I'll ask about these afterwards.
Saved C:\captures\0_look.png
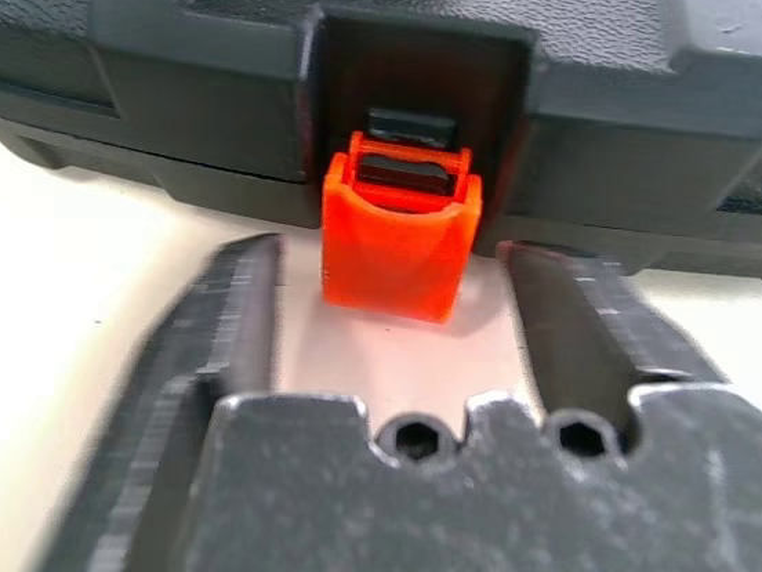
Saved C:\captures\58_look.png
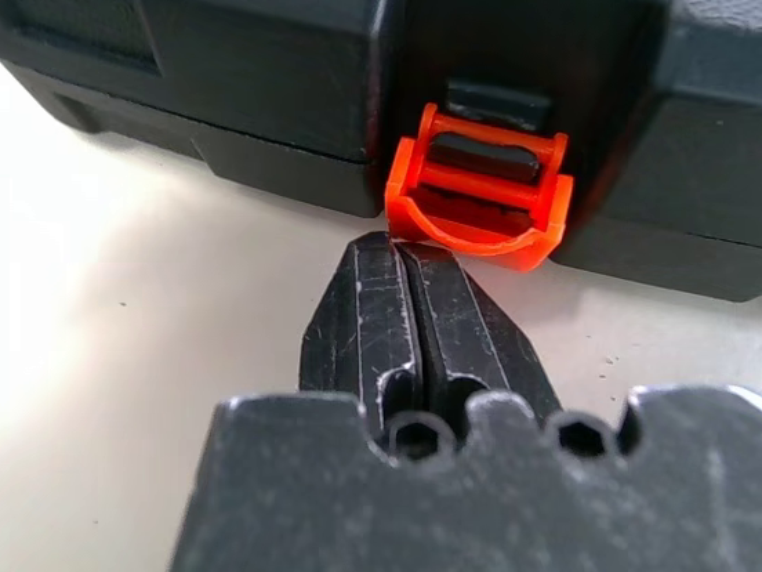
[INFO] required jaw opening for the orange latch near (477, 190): 1.1 inches
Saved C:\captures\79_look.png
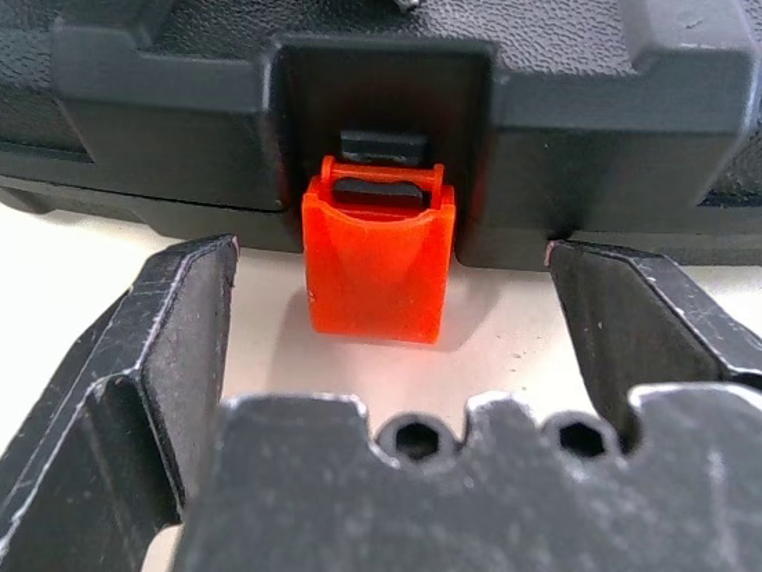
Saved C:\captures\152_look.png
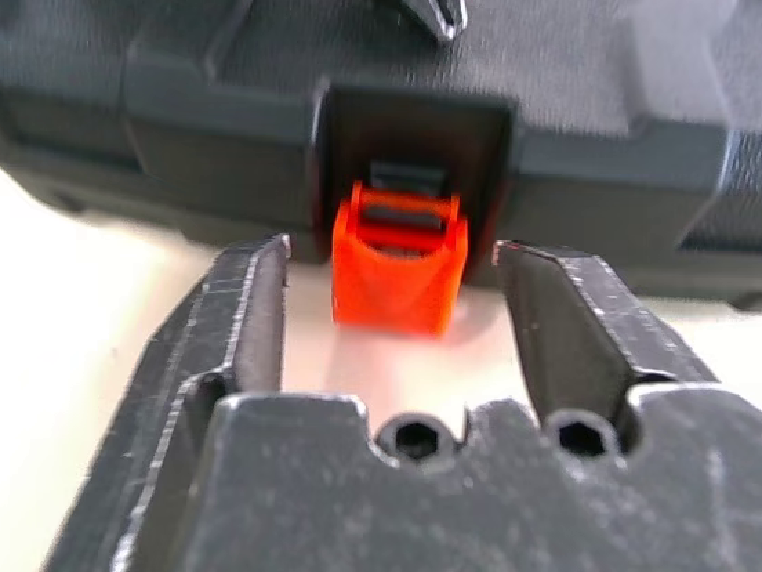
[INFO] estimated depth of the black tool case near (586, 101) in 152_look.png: 4.0 inches
